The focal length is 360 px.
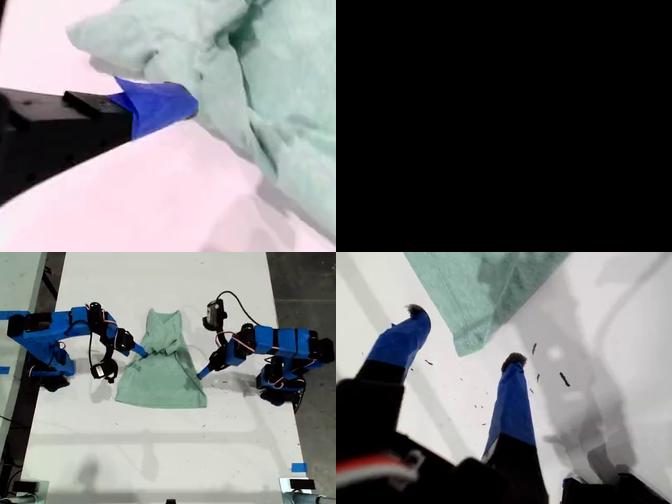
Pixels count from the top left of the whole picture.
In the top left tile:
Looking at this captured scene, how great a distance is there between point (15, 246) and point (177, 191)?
131 mm

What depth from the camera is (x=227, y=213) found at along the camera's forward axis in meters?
0.160

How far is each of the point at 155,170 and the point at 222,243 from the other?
5.8 centimetres

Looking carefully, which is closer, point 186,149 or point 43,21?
point 186,149

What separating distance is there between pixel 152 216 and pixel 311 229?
0.274 feet

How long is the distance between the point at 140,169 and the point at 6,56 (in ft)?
0.734

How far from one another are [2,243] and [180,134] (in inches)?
6.14

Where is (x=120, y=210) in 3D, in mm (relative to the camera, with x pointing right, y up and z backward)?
(-25, -50, -205)

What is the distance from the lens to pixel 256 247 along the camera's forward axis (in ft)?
0.481

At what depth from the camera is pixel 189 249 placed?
0.168m

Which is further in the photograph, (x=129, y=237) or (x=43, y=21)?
(x=43, y=21)

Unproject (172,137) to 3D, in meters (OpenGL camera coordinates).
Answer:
(0.003, -0.006, -0.194)

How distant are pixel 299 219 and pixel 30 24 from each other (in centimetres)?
30.6

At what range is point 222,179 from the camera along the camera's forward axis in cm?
16.6

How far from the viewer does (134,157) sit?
21.0cm

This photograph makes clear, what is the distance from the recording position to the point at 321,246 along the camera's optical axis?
0.425 feet

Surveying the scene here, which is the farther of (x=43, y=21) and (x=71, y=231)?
(x=43, y=21)

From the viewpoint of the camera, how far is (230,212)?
159 mm

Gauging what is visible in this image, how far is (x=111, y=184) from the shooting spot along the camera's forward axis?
0.216 metres

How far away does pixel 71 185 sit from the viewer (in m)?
0.239

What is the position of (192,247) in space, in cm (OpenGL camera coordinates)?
(1.2, -6.0, -16.7)
